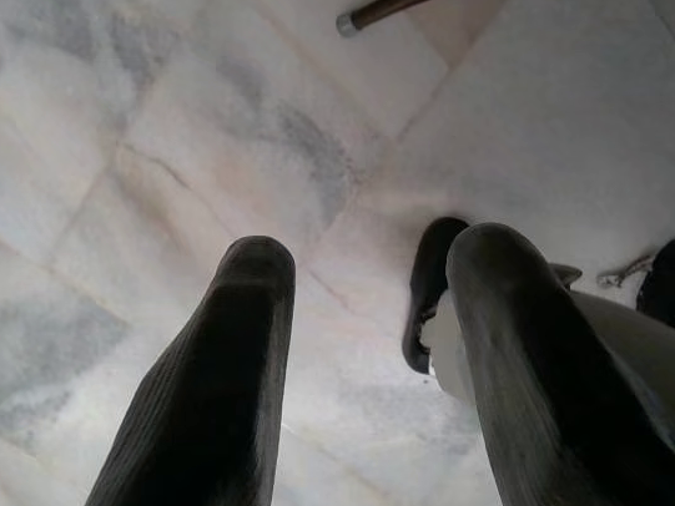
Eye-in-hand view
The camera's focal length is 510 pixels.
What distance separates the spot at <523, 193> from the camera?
About 61.9 centimeters.
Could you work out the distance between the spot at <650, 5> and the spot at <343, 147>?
About 39.8 centimeters.
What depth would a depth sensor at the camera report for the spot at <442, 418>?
About 66.2 centimeters.
